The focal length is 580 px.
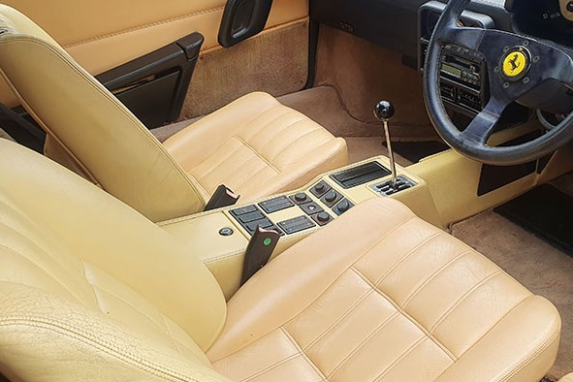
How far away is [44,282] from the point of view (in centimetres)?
59

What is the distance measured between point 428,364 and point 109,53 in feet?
4.78

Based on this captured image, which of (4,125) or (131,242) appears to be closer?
(131,242)

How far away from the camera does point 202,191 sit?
167 cm

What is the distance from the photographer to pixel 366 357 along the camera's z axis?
1.06m

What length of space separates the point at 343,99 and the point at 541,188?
0.92 meters

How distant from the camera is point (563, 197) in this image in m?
1.99

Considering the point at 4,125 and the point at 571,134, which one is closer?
the point at 571,134

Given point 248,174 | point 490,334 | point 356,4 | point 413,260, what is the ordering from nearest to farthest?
point 490,334
point 413,260
point 248,174
point 356,4

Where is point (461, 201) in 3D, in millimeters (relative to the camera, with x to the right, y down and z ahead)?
(543, 32, 1777)

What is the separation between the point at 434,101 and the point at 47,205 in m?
0.89

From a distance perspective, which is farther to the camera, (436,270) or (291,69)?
(291,69)

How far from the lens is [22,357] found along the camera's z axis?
471mm

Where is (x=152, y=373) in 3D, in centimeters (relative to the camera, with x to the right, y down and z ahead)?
(-12, 16, 52)

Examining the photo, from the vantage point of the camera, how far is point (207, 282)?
42.2 inches

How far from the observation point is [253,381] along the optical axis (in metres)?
1.06

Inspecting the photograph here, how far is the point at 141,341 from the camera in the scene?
0.55 meters

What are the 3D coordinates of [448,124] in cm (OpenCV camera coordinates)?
(37, -15, 132)

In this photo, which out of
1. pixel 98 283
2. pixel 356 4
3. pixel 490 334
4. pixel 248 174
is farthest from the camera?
pixel 356 4

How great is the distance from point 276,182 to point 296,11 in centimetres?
105

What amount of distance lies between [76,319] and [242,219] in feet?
2.75

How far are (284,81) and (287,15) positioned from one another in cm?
27

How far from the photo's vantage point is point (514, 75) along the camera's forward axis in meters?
1.25
